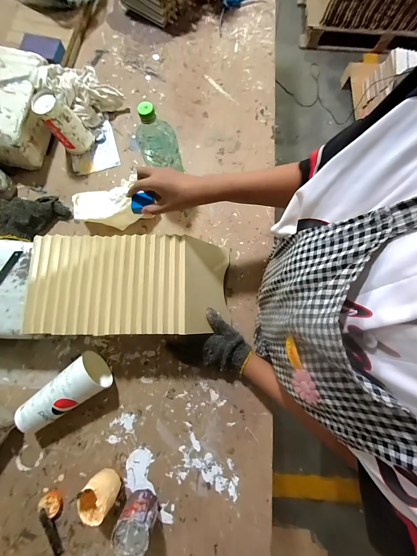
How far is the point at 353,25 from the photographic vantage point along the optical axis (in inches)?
68.14

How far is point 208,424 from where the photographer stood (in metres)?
0.503

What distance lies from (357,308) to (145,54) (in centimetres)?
94.2

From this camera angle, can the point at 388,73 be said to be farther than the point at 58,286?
Yes

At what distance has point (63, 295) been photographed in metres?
0.458

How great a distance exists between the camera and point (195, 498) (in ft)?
1.549

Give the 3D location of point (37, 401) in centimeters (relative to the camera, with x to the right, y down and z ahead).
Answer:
(-32.5, 23.6, 45.2)

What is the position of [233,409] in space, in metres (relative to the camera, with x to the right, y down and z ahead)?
(0.054, 0.280, 0.508)

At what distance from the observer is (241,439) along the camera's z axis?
49.6cm

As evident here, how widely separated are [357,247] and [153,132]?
0.439 metres

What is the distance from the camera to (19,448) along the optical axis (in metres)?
0.490

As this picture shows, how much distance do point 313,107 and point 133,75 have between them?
158.1cm

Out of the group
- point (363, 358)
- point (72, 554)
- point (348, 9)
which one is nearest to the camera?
point (363, 358)

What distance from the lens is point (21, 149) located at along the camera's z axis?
0.571m

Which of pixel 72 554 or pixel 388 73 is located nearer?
pixel 72 554

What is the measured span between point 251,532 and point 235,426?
18.4 cm

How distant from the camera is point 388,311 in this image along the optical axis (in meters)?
0.180

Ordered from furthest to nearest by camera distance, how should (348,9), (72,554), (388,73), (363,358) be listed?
(348,9), (388,73), (72,554), (363,358)

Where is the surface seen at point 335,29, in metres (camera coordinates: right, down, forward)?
(0.930, -1.821, 1.744)

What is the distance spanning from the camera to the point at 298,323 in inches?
10.11

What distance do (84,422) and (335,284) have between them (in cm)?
55.7

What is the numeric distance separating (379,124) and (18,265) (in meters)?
0.604

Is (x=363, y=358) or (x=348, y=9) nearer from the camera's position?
(x=363, y=358)
